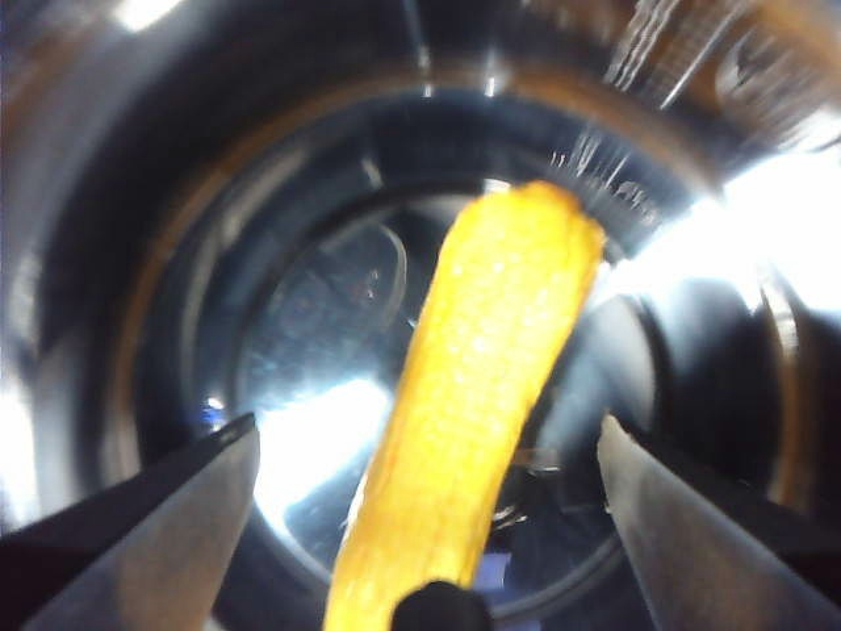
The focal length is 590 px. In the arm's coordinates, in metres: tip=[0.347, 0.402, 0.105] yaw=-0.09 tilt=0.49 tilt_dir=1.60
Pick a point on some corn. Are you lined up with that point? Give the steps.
Corn: at (481, 395)
Spot straight below the gripper: (430, 428)
Error right in the picture ≈ 0.011 m
Error up in the picture ≈ 0.008 m
Picture right, in the arm's axes = (cos(yaw), sin(yaw)) = (cos(-0.09), sin(-0.09)) = (0.996, -0.090)
Picture up, in the arm's axes = (-sin(yaw), cos(yaw)) = (0.090, 0.996)
Move = error right × picture right + error up × picture up = 0.011 × (0.996, -0.090) + 0.008 × (0.090, 0.996) = (0.012, 0.007) m
New position = tip + move = (0.347, 0.402) + (0.012, 0.007) = (0.359, 0.409) m
Length of the move = √(0.012² + 0.007²) = 0.014 m
Lined up (within 0.02 m)? 0.014 < 0.02, so yes
